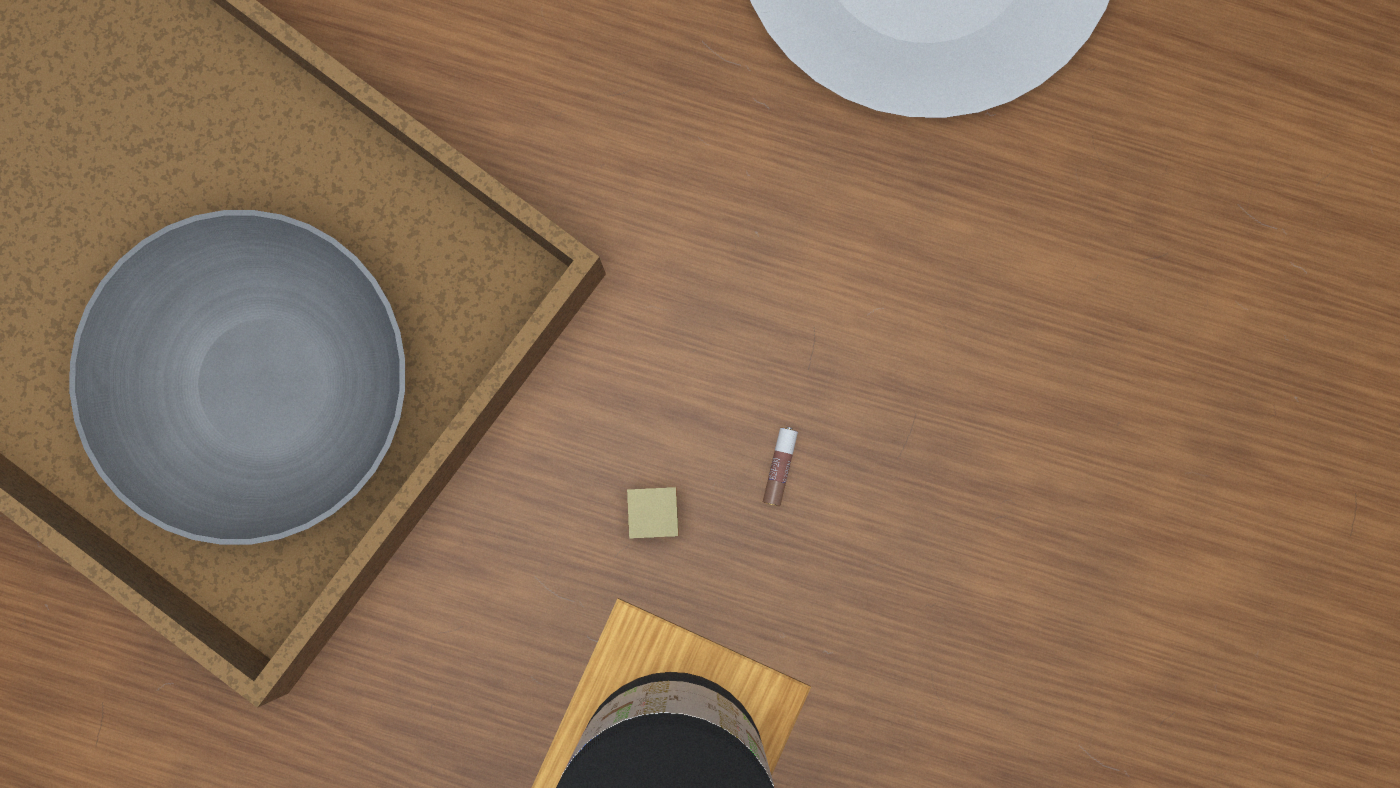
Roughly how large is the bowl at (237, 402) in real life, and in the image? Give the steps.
True size ≈ 18.1 cm
Edge pixels: (237, 210), (237, 544)
Apparent size = 544 − 210 = 334 px
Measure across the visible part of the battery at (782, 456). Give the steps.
True size ≈ 4.5 cm
Edge pixels: (771, 504), (789, 427)
Apparent size = √((789 − 771)² + (504 − 427)²) = 79 px
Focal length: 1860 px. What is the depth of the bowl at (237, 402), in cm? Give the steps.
Distance from the camera = focal length × true size / apparent size = 1860 × 18.1 / 334 = 100.8 cm
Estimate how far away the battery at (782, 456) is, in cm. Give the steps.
Distance from the camera = focal length × true size / apparent size = 1860 × 4.5 / 79 = 105.9 cm
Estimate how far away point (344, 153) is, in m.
1.072
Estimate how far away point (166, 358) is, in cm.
105.3
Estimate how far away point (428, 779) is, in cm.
105.3
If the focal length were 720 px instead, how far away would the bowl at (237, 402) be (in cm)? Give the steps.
Distance from the camera = focal length × true size / apparent size = 720 × 18.1 / 334 = 39.0 cm
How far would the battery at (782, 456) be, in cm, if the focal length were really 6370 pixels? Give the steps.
Distance from the camera = focal length × true size / apparent size = 6370 × 4.5 / 79 = 362.8 cm
